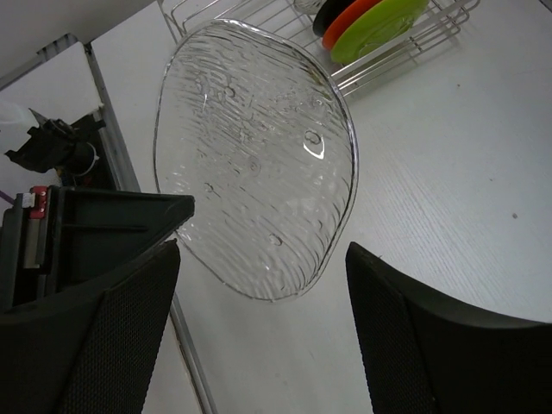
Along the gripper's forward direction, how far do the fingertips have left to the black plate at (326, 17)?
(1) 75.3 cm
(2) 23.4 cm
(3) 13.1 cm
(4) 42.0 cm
(4) 42.0 cm
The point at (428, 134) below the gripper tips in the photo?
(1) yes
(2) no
(2) no
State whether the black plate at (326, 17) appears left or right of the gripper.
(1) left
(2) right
(2) right
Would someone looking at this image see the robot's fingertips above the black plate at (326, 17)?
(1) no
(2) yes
(1) no
